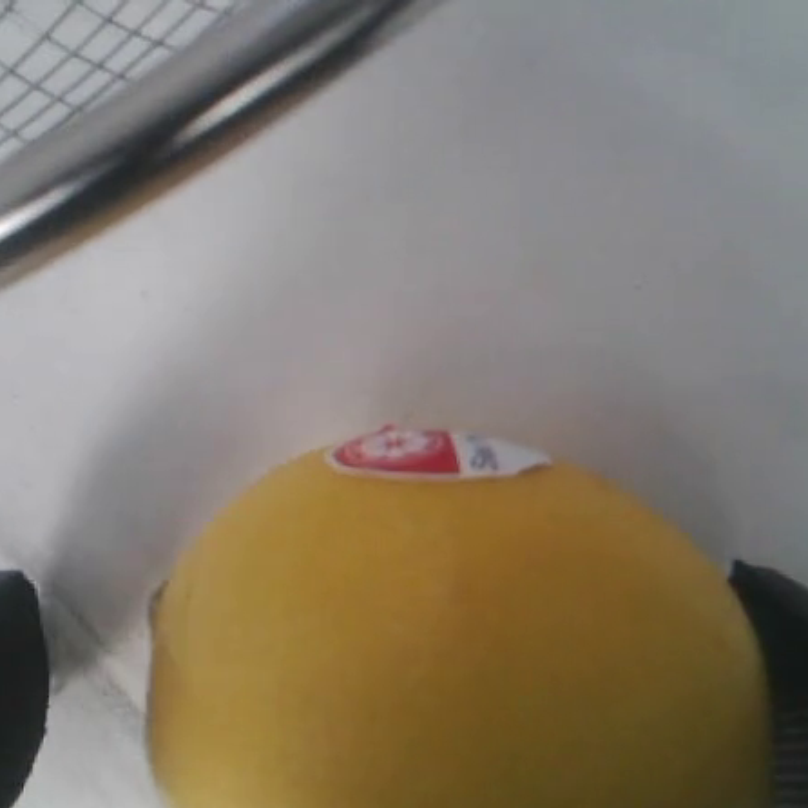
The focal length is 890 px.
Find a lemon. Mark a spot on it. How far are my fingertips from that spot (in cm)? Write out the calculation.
Where the fingertips would meet: pixel (382, 632), depth ~ 12.0 cm
Lemon: pixel (500, 671), depth ~ 7.6 cm
Forward = object depth - fingertip depth = 7.6 - 12.0 = -4.4 cm
Right of the fingertips ~ 0.9 cm
Down from the fingertips ~ -0.8 cm
Straight-line distance = sqrt(forward**2 + right**2 + down**2) = sqrt((-4.4)**2 + 0.9**2 + (-0.8)**2) = 4.6 cm
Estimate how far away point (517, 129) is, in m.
0.126
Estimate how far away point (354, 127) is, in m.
0.127
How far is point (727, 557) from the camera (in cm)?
12.6
